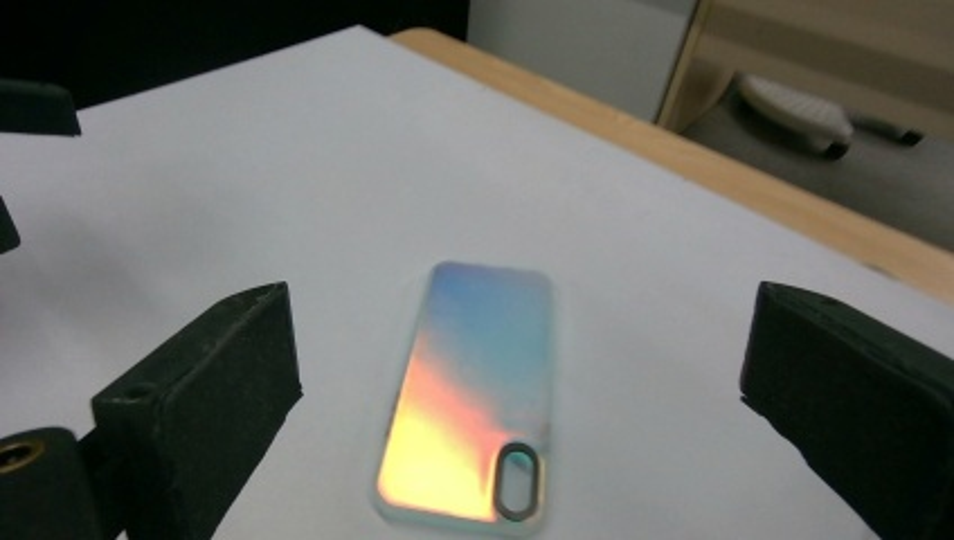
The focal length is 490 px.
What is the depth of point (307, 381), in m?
0.24
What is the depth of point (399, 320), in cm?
27.6
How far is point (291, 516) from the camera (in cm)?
20.1
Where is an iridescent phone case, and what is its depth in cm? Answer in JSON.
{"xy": [462, 473], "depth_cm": 21.8}
